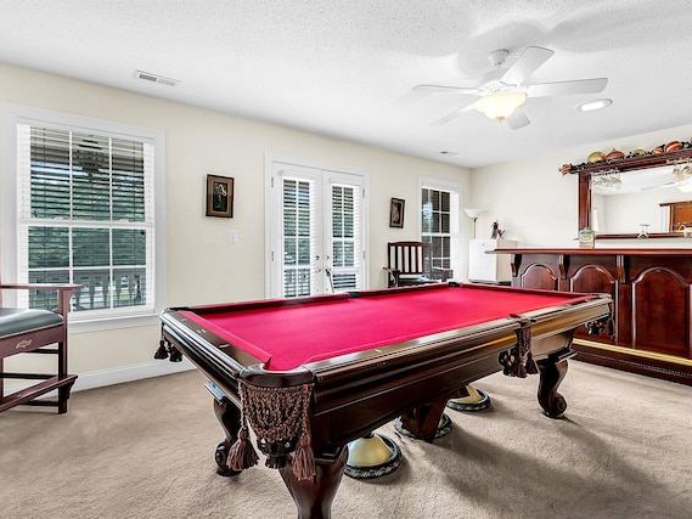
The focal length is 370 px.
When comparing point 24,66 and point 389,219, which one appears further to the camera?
point 389,219

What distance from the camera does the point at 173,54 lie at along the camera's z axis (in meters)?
2.51

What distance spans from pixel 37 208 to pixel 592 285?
15.1 feet

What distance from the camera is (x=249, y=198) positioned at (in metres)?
3.74

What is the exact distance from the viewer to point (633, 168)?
411 cm

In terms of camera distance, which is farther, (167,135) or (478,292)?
(167,135)

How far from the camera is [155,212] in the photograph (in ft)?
10.6

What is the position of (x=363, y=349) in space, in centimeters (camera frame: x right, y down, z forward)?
(5, 26, 105)

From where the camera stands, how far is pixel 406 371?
1.04m

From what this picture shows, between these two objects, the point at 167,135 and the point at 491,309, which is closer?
the point at 491,309

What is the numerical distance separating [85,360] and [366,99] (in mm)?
3089

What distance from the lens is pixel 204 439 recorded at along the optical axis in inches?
84.5

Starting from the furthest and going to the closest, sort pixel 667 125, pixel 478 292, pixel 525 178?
pixel 525 178 → pixel 667 125 → pixel 478 292

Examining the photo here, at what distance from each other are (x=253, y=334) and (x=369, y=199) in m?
3.48

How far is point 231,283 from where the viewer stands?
3.65m

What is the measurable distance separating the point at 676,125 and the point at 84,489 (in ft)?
18.5

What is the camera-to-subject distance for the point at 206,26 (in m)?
2.19

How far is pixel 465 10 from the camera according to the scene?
1978mm

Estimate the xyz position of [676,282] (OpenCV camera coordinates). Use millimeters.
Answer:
(2646, 185, 2855)

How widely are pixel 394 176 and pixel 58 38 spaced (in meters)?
3.55

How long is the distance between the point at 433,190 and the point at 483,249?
1.14 m

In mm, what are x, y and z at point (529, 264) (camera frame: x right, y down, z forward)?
(1912, 50, 3776)

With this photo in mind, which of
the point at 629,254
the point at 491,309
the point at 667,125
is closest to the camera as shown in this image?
the point at 491,309
